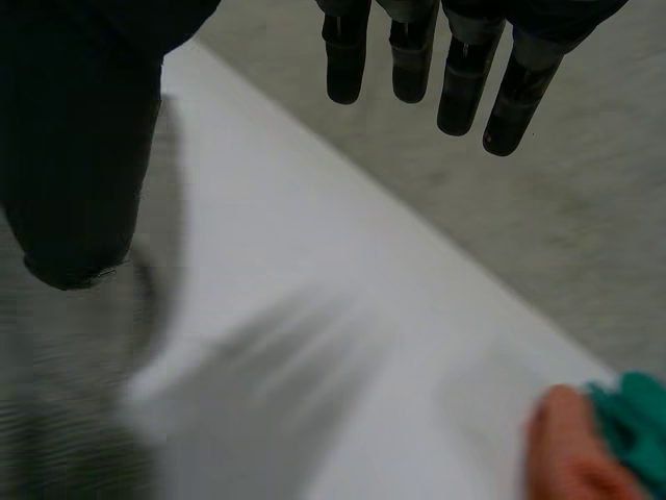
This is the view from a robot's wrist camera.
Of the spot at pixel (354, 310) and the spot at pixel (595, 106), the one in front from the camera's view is the spot at pixel (354, 310).
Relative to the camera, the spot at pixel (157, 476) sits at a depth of 0.193 m.
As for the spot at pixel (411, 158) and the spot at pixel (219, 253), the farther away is the spot at pixel (411, 158).
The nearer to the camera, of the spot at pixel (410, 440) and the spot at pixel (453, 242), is the spot at pixel (410, 440).
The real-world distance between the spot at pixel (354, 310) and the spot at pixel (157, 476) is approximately 0.224 m.
